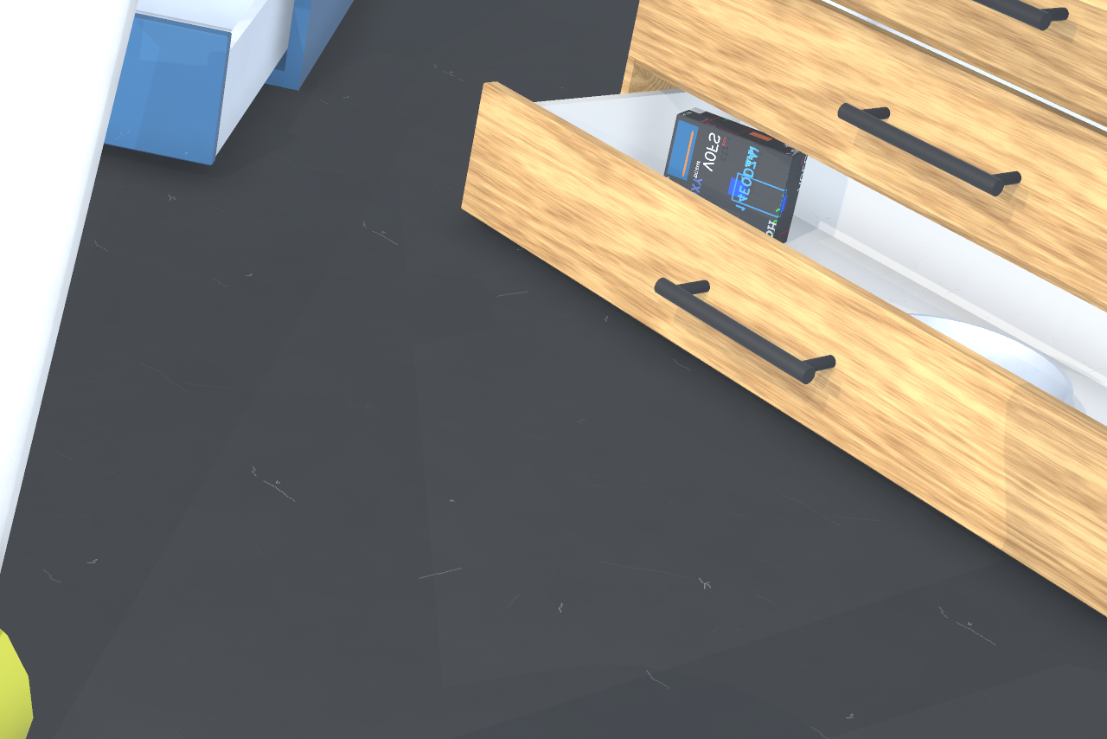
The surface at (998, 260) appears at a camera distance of 1.59m.
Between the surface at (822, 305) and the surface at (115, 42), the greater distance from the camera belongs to the surface at (822, 305).
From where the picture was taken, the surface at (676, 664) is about 1.14m away.
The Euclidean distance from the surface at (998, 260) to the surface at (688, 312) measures 0.29m.
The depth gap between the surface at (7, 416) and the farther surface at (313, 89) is 1.13m.
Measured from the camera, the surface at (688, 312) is 1.41m away.
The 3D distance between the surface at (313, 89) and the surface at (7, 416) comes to 1.15m.
